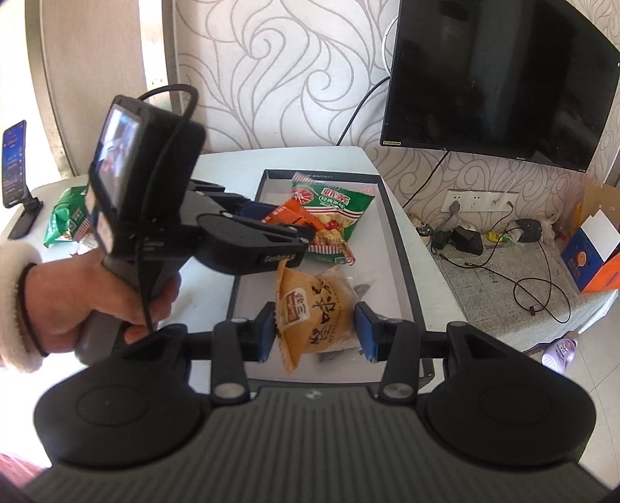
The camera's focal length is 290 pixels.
distance from camera to the green bag at column 337, row 209? In cm, please. No need to be exact. Just the number.
31
What's the as-the-crow-flies distance from point column 384, row 49 to the white table at column 217, row 163? In cm, please. No need to be exact. Just the number.
44
For this image, is the orange-red packet at column 295, row 213 less than 16 centimeters away from the camera?
no
